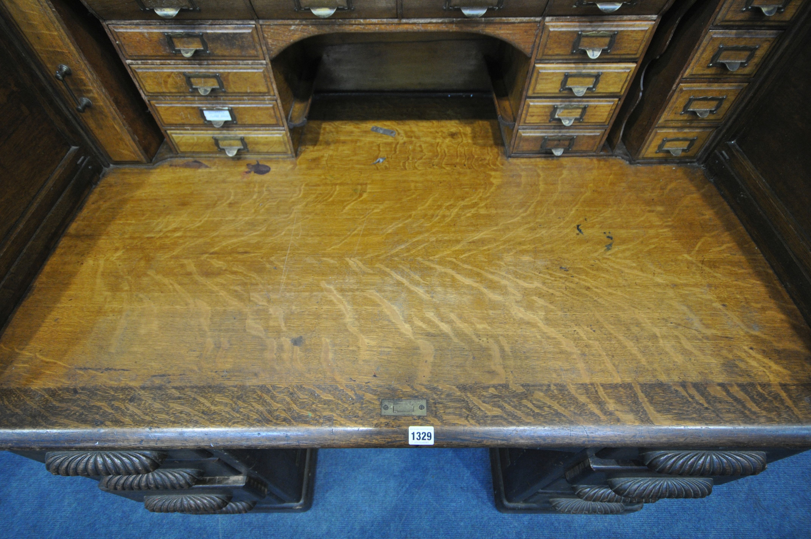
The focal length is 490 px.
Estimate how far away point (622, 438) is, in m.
0.63
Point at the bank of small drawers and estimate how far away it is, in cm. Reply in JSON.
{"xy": [579, 82], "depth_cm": 81.3}
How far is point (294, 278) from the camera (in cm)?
76.5
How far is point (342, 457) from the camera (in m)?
1.07
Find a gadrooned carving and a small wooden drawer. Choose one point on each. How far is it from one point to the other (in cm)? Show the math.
Gadrooned carving: at (706, 463), depth ~ 68.8 cm
Small wooden drawer: at (188, 40), depth ~ 75.0 cm
Gap across the image ~ 97.1 cm
Depth gap = 75.0 - 68.8 = 6.2 cm
Distance = sqrt(gap across the image**2 + depth gap**2) = sqrt(97.1**2 + 6.2**2) = 97.3 cm
